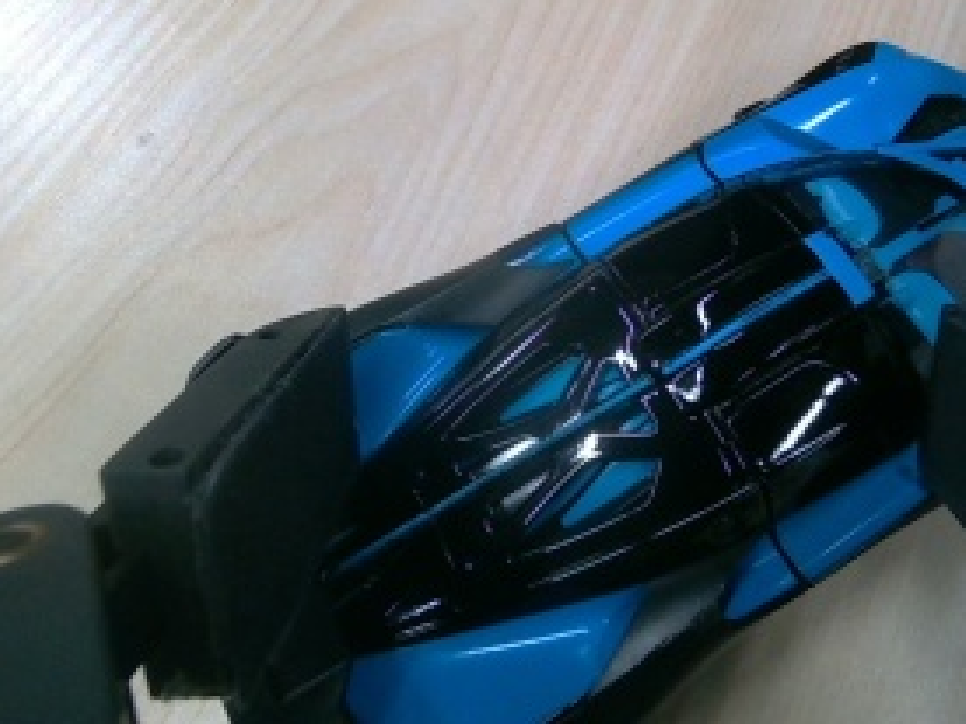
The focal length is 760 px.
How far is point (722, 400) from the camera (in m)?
0.097
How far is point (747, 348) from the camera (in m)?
0.098
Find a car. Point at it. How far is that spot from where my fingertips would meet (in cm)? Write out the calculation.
Where the fingertips would meet: pixel (632, 355), depth ~ 11.4 cm
Car: pixel (642, 389), depth ~ 9.7 cm
Forward = object depth - fingertip depth = 9.7 - 11.4 = -1.7 cm
Right of the fingertips ~ 0.0 cm
Down from the fingertips ~ 0.3 cm
Distance = sqrt(forward**2 + right**2 + down**2) = sqrt((-1.7)**2 + 0.0**2 + 0.3**2) = 1.7 cm
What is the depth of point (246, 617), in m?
0.064
